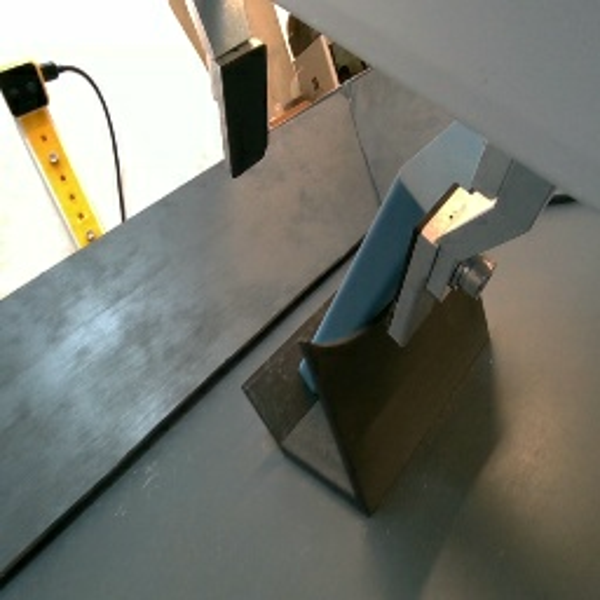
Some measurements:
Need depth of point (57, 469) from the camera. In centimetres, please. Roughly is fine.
About 31 centimetres.
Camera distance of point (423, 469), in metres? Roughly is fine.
Roughly 0.18 metres.
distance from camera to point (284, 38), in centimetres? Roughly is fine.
It's roughly 298 centimetres from the lens.
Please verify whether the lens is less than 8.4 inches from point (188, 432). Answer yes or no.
No.
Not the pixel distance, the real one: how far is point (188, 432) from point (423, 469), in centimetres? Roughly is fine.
It's about 21 centimetres.
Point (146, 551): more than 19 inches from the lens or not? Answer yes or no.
No.
